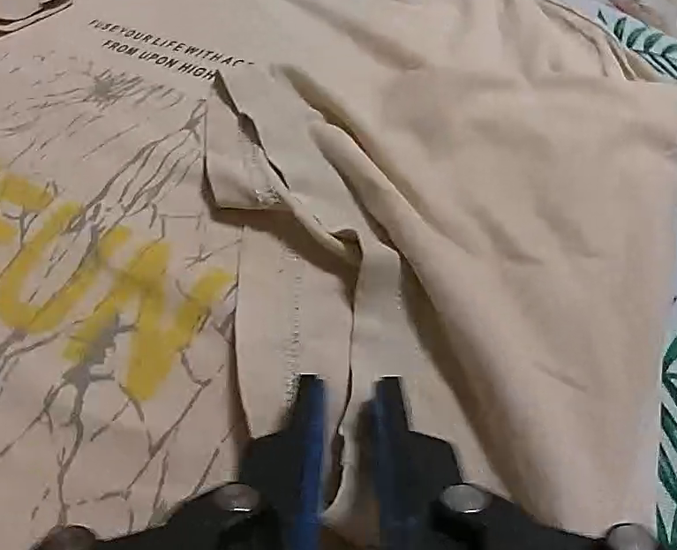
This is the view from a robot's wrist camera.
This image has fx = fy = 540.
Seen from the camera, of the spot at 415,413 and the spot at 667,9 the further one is the spot at 667,9.
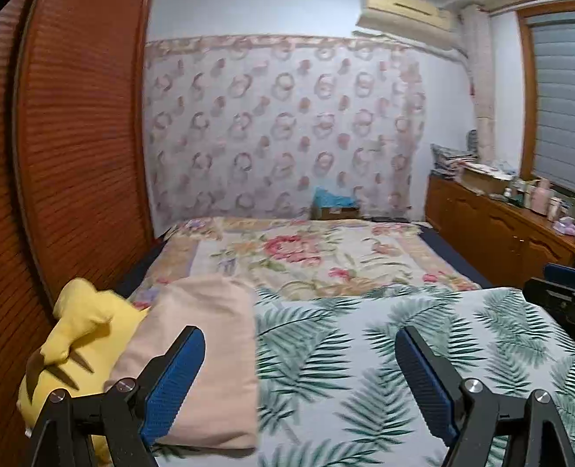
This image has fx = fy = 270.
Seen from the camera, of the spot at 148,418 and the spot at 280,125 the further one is the spot at 280,125.
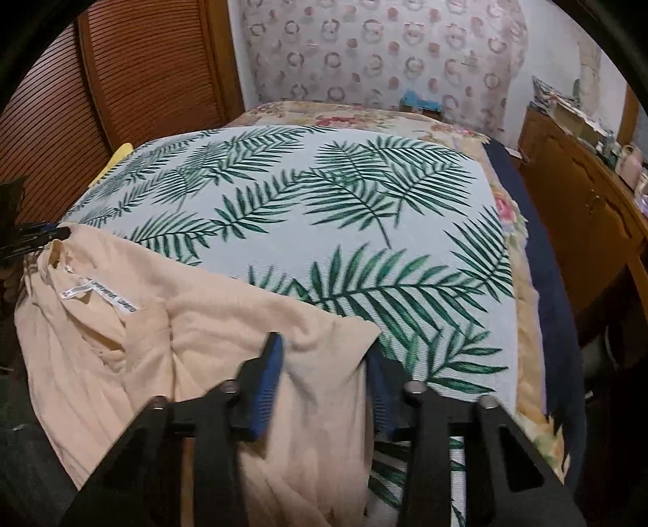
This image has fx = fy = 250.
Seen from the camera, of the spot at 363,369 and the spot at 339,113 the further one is the spot at 339,113.
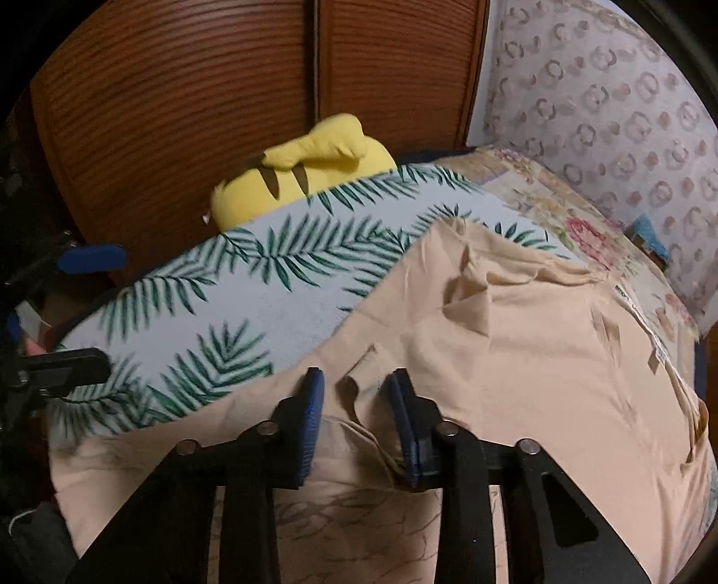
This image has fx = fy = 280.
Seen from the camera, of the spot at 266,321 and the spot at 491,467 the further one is the spot at 266,321.
